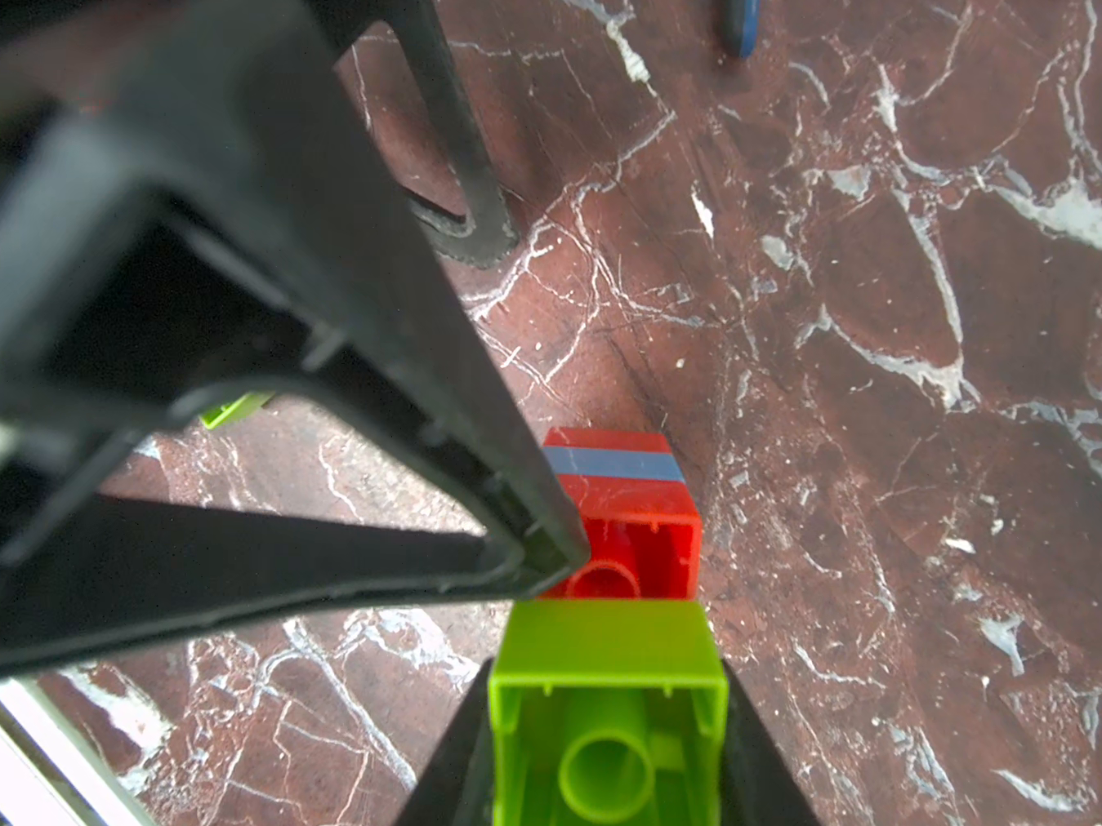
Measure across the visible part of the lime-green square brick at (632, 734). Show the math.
True size ≈ 3.2 cm
Endpoints: (493, 734), (723, 734)
Size in the image = 723 − 493 = 230 px
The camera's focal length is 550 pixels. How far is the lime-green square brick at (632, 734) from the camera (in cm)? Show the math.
Depth = focal length × true size / size in the image = 550 × 3.2 / 230 = 7.7 cm
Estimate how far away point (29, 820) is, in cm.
21.4
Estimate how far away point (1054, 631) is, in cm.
20.1
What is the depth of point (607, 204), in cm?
18.5
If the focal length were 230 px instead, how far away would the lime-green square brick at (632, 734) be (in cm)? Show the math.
Depth = focal length × true size / size in the image = 230 × 3.2 / 230 = 3.2 cm
